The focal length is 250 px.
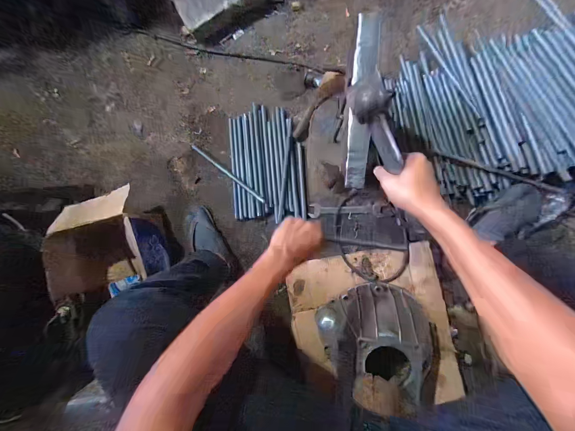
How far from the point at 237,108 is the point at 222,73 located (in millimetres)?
139

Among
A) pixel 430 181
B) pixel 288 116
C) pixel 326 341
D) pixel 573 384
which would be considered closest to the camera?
pixel 573 384

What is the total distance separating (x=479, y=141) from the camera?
0.684m

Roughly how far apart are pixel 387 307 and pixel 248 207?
0.481 metres

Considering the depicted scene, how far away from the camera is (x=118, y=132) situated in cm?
93.9

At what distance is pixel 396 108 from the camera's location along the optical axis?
2.440 ft

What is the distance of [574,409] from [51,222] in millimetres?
1043

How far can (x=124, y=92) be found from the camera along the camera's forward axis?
0.876 meters

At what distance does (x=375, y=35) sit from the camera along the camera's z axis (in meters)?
0.442

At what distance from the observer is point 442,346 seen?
0.718 metres

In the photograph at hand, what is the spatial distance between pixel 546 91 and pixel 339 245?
0.653 m

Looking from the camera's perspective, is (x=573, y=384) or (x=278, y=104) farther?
(x=278, y=104)

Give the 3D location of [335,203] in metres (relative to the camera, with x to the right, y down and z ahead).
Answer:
(0.149, -0.038, 0.781)

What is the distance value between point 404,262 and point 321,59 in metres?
0.692

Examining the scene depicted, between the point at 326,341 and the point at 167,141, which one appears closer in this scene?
the point at 326,341

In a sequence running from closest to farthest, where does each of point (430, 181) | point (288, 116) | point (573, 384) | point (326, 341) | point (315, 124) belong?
point (573, 384)
point (430, 181)
point (315, 124)
point (326, 341)
point (288, 116)

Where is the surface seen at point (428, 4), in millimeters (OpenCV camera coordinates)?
(447, -669, 798)

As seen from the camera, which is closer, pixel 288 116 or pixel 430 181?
pixel 430 181

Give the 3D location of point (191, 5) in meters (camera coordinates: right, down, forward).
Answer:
(-0.304, -0.666, 0.799)

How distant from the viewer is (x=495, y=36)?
695 millimetres

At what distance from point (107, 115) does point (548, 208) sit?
1427 mm

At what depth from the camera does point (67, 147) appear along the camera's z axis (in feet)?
2.589

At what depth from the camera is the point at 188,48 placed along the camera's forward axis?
2.821ft
